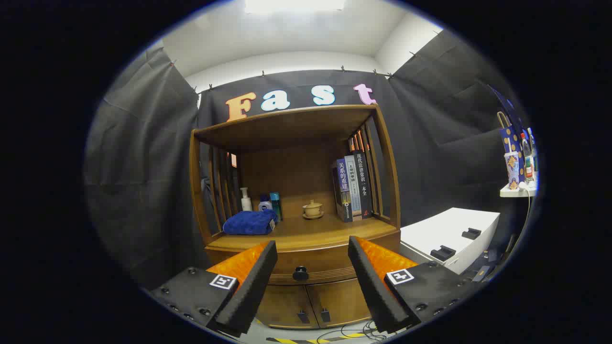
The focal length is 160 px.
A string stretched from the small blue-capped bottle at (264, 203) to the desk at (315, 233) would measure 32 centimeters.
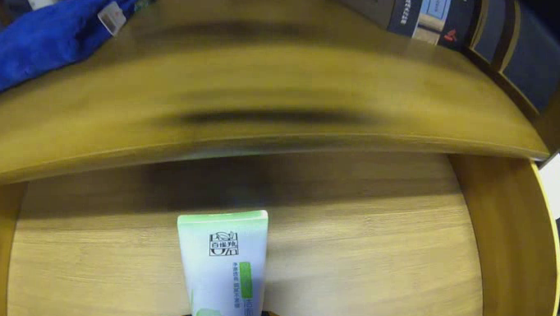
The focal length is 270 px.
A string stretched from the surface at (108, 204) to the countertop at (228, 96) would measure 18 centimeters.
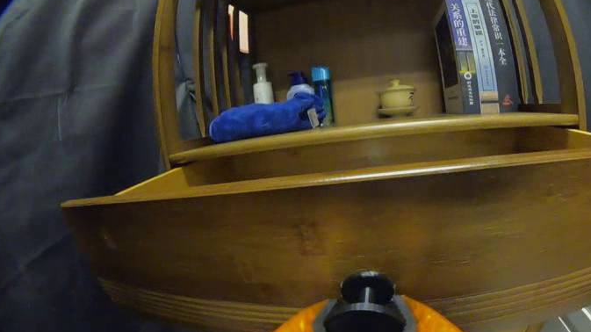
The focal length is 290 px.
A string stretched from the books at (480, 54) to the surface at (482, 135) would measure 17 centimeters.
